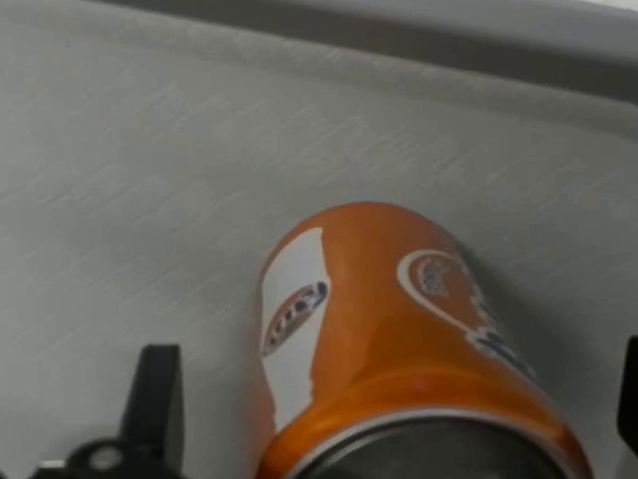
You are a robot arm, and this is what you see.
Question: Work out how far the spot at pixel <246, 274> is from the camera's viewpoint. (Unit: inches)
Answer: 9

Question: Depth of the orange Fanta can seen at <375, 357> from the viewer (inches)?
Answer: 5

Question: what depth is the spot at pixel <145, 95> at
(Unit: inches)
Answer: 8

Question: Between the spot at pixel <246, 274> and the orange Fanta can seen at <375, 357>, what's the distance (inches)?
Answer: 4

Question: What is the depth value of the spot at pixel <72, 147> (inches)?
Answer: 8

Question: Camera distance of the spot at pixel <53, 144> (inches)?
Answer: 8

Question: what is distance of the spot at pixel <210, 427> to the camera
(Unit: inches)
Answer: 9

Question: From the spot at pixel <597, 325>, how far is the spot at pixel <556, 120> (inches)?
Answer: 2

